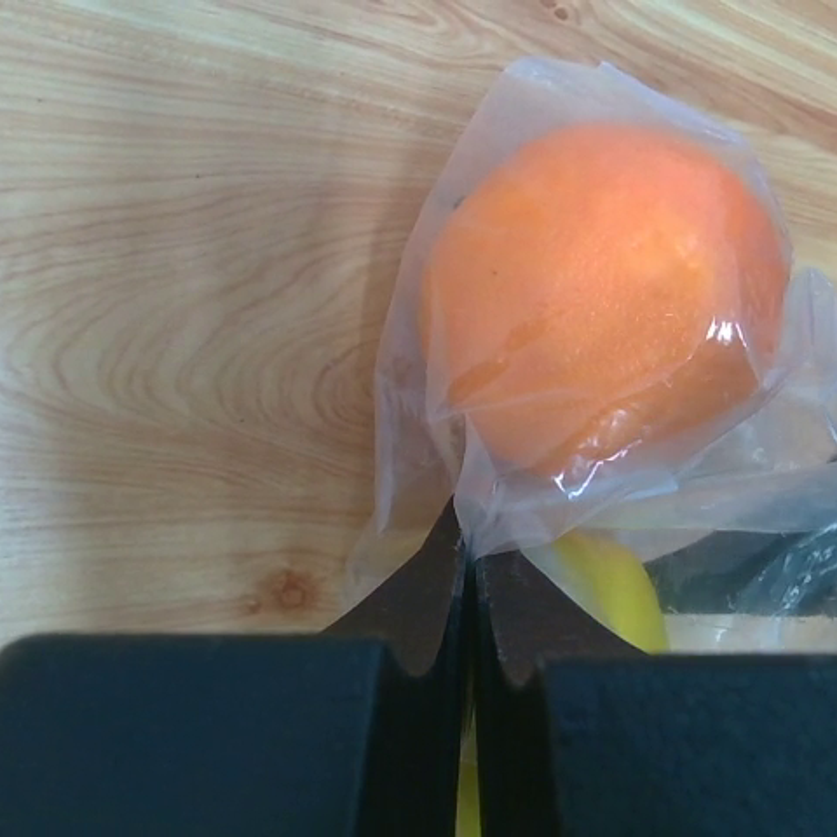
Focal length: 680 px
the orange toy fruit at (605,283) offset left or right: Right by 1.1 inches.
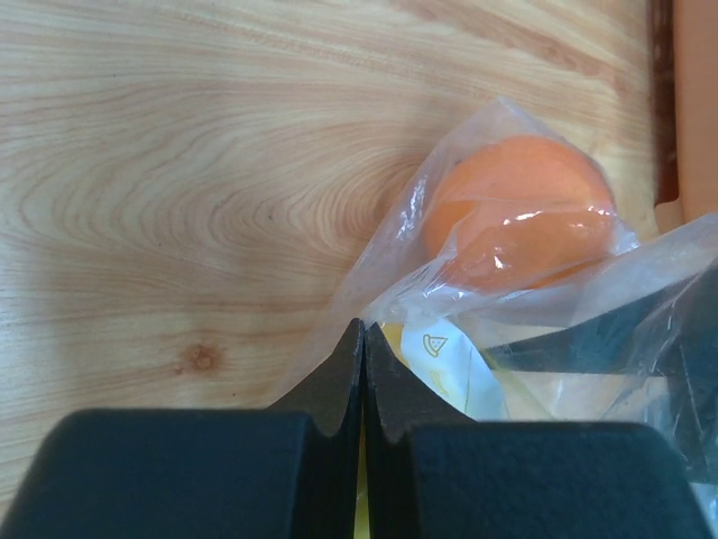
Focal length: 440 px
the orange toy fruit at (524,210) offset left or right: Right by 2.7 inches.
